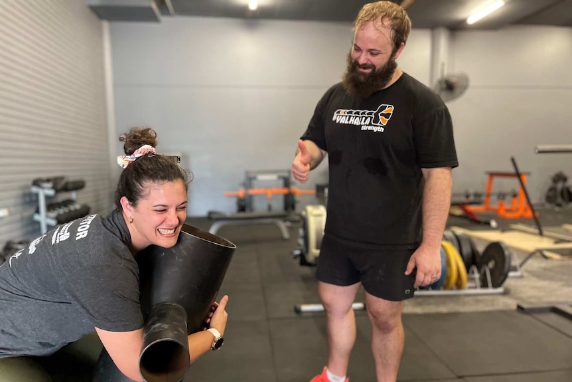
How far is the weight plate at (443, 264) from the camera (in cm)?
266.4
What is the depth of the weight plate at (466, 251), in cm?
307.4
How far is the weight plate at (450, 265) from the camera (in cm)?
280.5
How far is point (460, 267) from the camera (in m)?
2.795
